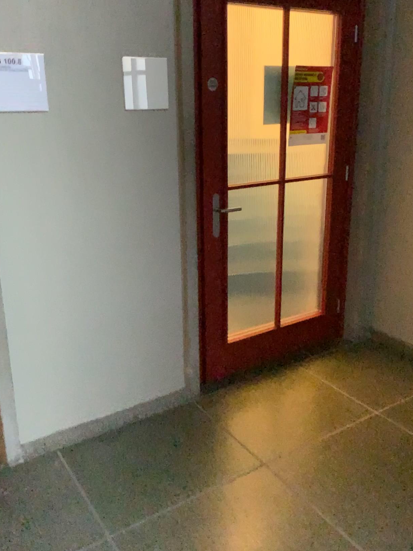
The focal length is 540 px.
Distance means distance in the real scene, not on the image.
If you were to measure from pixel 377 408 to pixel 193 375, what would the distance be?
97 centimetres

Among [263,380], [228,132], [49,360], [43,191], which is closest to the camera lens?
[43,191]

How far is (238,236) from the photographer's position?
2.84 m

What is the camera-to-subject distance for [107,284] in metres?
2.47

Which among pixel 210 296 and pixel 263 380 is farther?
pixel 263 380

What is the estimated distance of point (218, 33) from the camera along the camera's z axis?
8.17ft

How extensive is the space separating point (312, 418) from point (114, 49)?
196 centimetres

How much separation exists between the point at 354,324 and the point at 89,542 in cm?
220

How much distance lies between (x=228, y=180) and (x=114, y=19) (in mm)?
939

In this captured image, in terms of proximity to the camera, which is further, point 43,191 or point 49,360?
point 49,360

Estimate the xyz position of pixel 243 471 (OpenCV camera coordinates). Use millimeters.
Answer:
(160, 842, 2344)

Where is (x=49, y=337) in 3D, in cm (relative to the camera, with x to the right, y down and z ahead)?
(-69, 27, 238)

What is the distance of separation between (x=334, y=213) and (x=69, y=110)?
178 centimetres

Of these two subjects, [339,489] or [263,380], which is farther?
[263,380]

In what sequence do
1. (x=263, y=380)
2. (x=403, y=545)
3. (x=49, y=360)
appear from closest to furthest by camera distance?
(x=403, y=545), (x=49, y=360), (x=263, y=380)

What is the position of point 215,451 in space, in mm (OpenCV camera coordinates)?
(43, 802, 2488)

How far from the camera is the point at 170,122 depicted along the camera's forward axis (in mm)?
2436

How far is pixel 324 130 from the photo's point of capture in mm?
3021

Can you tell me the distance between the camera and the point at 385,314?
11.4 ft

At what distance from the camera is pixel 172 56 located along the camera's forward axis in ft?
7.72

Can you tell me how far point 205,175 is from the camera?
104 inches

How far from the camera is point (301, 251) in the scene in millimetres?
3166

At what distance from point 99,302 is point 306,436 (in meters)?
1.16
